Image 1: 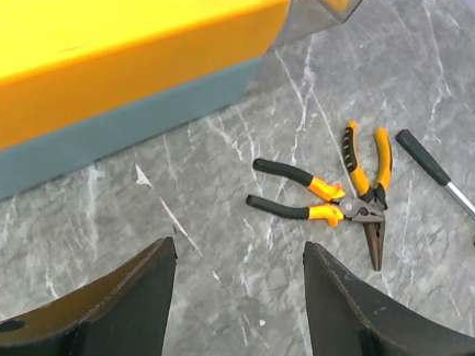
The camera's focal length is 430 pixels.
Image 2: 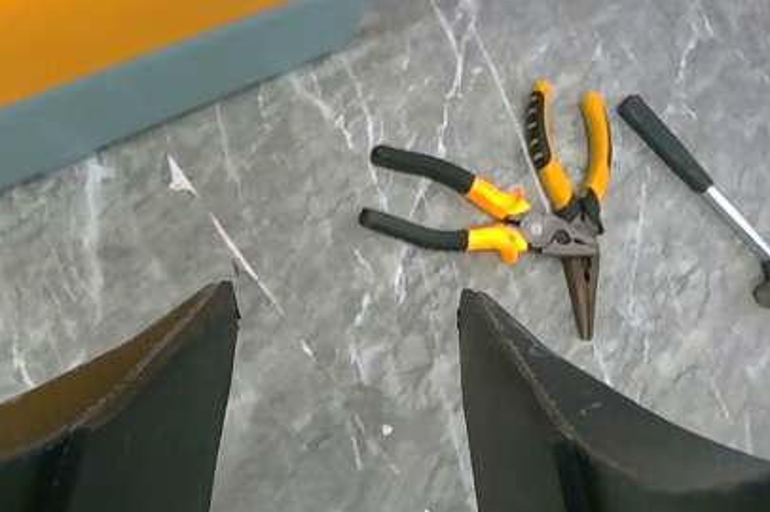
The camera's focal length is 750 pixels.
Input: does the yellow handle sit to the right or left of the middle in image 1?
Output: right
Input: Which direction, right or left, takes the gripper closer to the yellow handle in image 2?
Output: right
